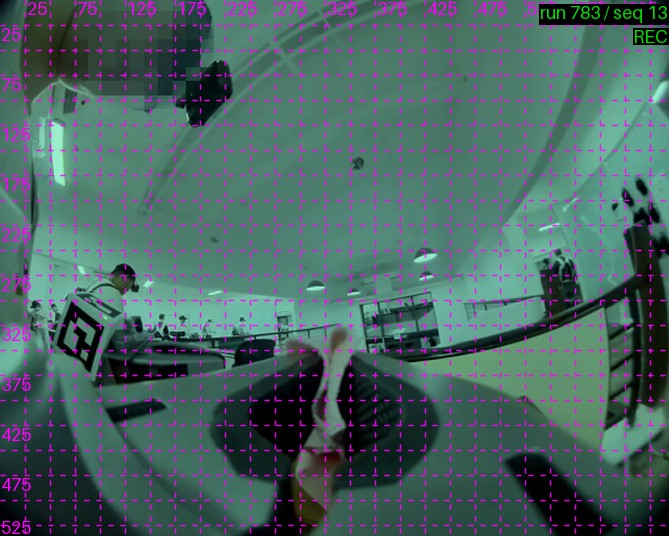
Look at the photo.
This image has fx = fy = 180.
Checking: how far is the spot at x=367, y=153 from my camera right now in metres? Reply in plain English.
Along the camera's viewing axis, the spot at x=367, y=153 is 2.63 metres out.
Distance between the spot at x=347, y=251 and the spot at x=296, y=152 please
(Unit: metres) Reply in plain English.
Between the spot at x=347, y=251 and the spot at x=296, y=152, the distance is 3.46 metres.
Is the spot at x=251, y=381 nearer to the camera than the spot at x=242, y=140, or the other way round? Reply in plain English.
Of the spot at x=242, y=140 and the spot at x=251, y=381, the shallower in depth is the spot at x=251, y=381.
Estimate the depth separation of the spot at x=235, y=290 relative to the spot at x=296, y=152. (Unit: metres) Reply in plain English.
Along the depth axis, the spot at x=235, y=290 lies beyond the spot at x=296, y=152 by 1.79 metres.
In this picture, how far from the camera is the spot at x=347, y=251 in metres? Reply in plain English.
The camera depth at the spot at x=347, y=251 is 5.53 metres.
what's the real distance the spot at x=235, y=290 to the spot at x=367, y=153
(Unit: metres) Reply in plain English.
The distance from the spot at x=235, y=290 to the spot at x=367, y=153 is 4.16 metres.
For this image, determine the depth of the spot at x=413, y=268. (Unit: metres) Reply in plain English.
Measured from the camera, the spot at x=413, y=268 is 6.39 metres away.
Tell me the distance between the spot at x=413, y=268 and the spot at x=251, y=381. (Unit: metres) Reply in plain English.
The estimated distance from the spot at x=251, y=381 to the spot at x=413, y=268 is 6.96 metres.
